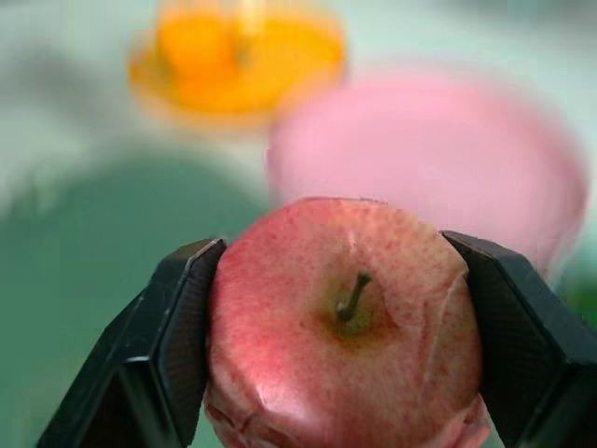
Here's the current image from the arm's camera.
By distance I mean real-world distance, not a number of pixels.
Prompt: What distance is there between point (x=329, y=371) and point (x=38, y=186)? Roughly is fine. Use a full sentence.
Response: The straight-line distance between point (x=329, y=371) and point (x=38, y=186) is 30 cm.

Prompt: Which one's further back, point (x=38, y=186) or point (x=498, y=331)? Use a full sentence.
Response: Measured from the camera, the farther of point (x=38, y=186) and point (x=498, y=331) is point (x=38, y=186).

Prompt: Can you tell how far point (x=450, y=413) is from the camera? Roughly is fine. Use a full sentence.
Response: The camera sees point (x=450, y=413) at a depth of 6 cm.

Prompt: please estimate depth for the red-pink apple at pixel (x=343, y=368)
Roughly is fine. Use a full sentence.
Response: The red-pink apple at pixel (x=343, y=368) lies at roughly 7 cm from the camera.

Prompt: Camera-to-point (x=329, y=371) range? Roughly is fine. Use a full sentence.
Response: Looking through the camera, point (x=329, y=371) is about 7 cm away.

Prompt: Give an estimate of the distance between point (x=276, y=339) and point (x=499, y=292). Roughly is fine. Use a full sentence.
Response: As the crow flies, point (x=276, y=339) to point (x=499, y=292) is 4 cm.

